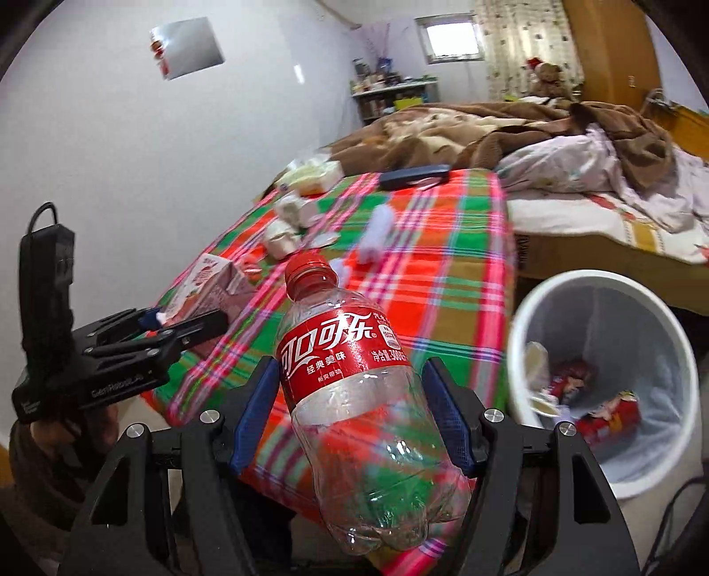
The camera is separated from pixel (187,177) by 1.081 m.
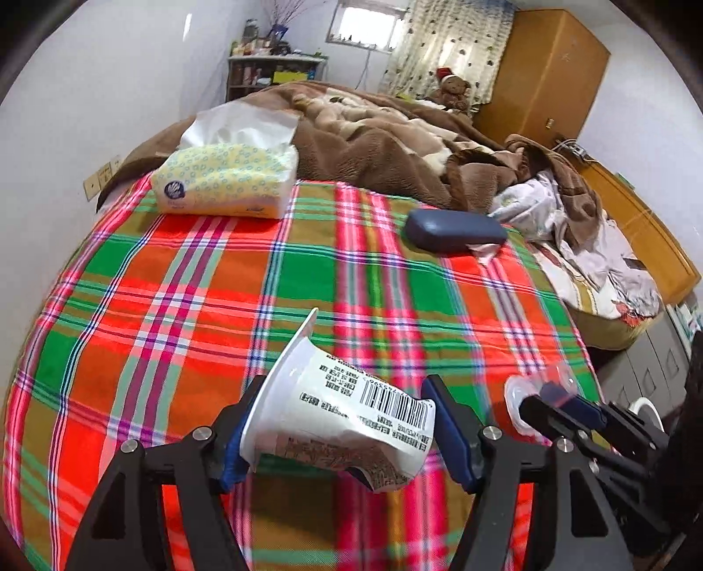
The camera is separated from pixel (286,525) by 0.090 m.
